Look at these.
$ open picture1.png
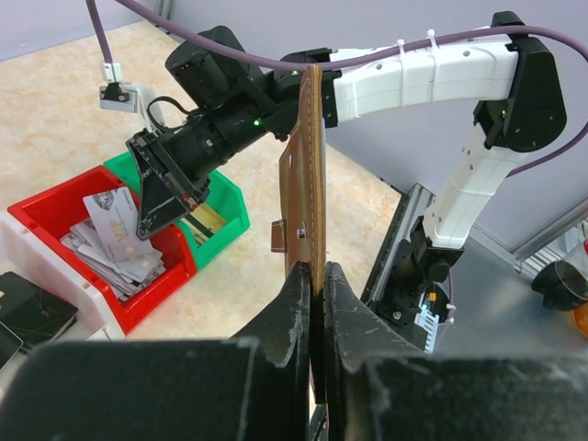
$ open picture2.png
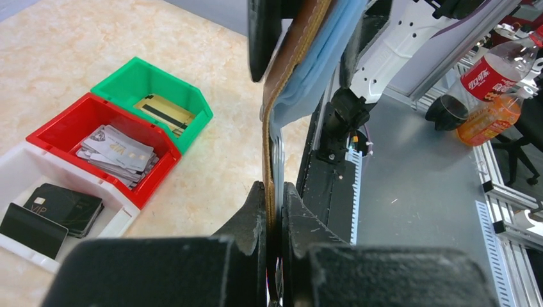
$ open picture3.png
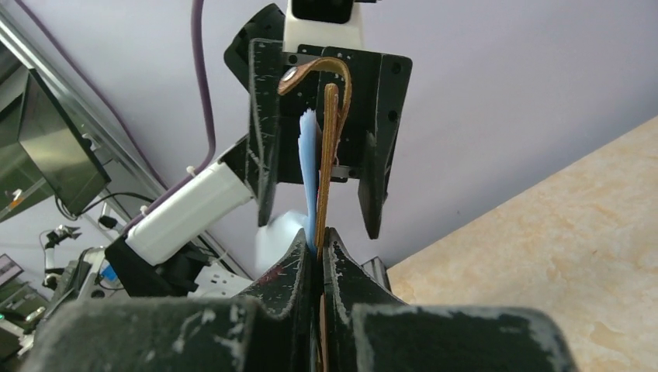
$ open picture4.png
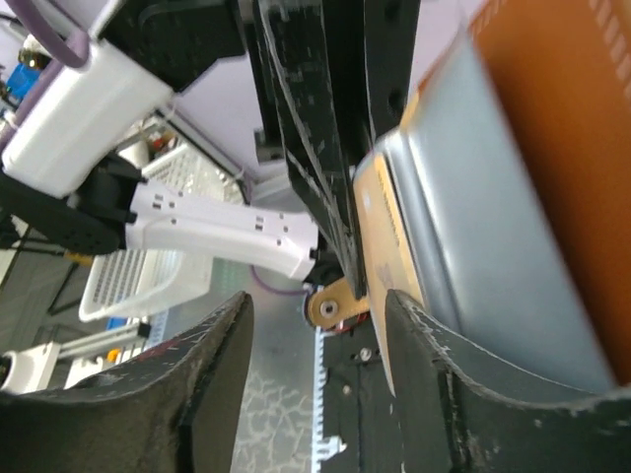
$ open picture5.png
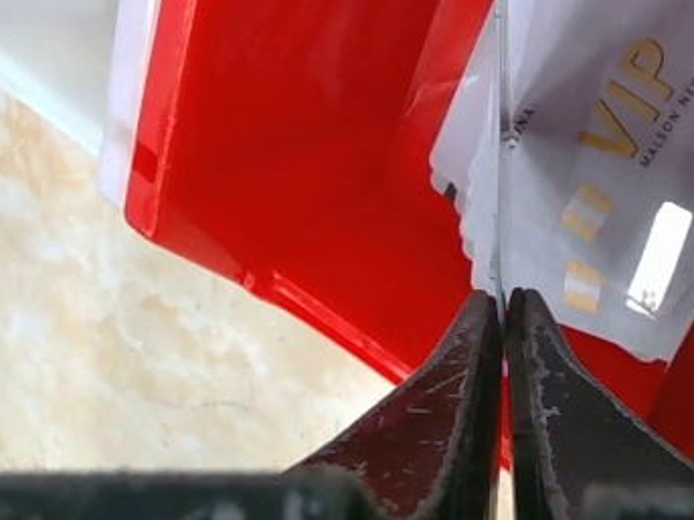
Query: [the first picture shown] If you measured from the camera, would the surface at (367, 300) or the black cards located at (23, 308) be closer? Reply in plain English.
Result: The black cards located at (23, 308) is closer.
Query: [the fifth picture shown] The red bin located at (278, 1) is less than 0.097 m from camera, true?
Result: Nope
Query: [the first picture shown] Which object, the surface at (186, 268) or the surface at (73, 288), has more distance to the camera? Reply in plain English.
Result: That would be the surface at (186, 268).
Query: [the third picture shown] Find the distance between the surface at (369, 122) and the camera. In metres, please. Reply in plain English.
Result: I'd say 0.238 m.
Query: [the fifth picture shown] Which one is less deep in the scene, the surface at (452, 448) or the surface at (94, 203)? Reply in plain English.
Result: The surface at (452, 448) is nearer.
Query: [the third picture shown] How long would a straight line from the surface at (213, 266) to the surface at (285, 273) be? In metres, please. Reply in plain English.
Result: Best guess: 0.414 m.
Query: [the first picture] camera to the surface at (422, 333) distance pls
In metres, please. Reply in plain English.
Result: Close to 0.658 m.
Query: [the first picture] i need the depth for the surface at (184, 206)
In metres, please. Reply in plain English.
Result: It's about 0.449 m away.
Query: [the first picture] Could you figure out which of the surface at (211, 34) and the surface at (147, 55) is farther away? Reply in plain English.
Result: the surface at (147, 55)
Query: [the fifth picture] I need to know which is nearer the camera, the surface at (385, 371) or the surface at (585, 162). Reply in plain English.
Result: the surface at (585, 162)
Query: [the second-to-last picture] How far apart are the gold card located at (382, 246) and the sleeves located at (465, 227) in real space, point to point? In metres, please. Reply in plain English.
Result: ~0.047 m
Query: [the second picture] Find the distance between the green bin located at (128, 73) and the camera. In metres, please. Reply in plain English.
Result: 0.525 m, roughly.
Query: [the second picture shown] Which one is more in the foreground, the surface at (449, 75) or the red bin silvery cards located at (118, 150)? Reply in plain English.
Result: The red bin silvery cards located at (118, 150), it seems.
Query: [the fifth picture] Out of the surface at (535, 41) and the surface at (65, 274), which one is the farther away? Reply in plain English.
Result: The surface at (65, 274) is the more distant one.
